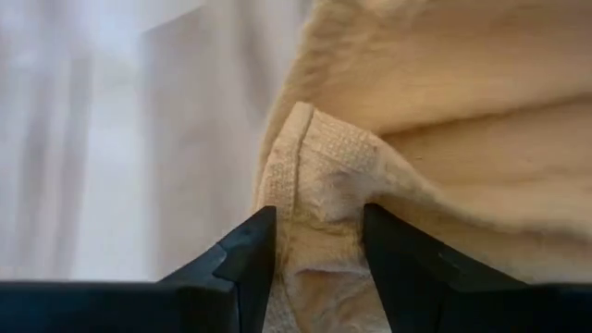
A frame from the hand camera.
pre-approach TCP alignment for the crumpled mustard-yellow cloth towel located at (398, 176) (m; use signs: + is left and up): [-0.02, 0.02]
